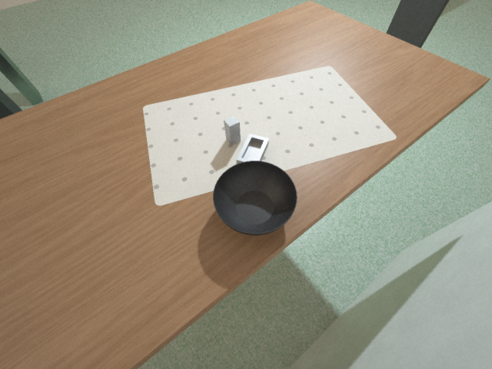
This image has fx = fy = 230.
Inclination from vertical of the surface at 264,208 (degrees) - 90°
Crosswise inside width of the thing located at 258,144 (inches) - 1.1 inches
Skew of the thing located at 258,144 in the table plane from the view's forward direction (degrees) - 23°
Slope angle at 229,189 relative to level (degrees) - 46°
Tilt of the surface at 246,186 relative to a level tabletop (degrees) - 37°
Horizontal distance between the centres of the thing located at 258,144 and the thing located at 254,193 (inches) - 4.9 inches
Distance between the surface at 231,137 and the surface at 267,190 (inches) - 5.6 inches
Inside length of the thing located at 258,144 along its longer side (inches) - 2.4 inches
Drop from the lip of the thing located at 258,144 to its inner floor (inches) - 0.5 inches
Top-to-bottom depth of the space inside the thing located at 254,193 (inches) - 1.9 inches
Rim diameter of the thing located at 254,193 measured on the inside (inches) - 5.5 inches
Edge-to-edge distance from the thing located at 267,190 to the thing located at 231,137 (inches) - 3.5 inches
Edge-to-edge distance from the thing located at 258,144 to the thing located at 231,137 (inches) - 0.7 inches
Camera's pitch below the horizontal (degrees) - 57°
